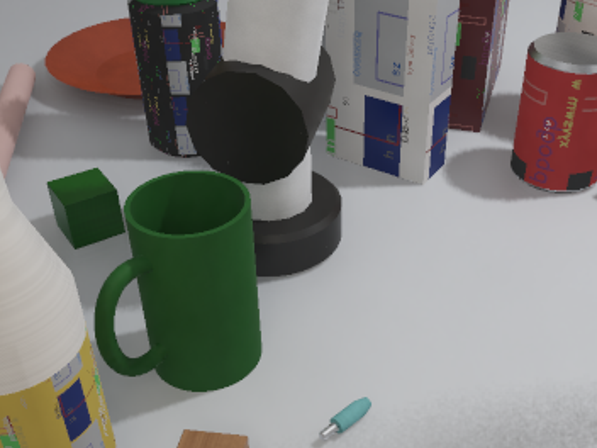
- Could you tell me how far apart the spot at pixel (x=474, y=438) and the mug seen at (x=189, y=282) really are (mm)? Spell it out.
- One hundred seventy-five millimetres.
- Could you tell me how far apart the spot at pixel (x=63, y=406) and the spot at pixel (x=29, y=185) really are (mm)? Spell it out.
- Three hundred sixty-four millimetres.
- Could you tell me how far apart the spot at pixel (x=248, y=61) and the spot at pixel (x=146, y=209) really are (mm)? Spell it out.
- One hundred eight millimetres.
- Could you tell me how far apart the spot at pixel (x=455, y=100) and the spot at pixel (x=80, y=333) really are (mm)? Spell it out.
- Four hundred sixty-five millimetres.
- Has the mug seen at (x=189, y=282) got more than 230 millimetres of space between it and the camera? (Y/N)
- Y.
- Which is closest to the camera between the spot at pixel (x=474, y=438) and the spot at pixel (x=80, y=333)?
- The spot at pixel (x=80, y=333).
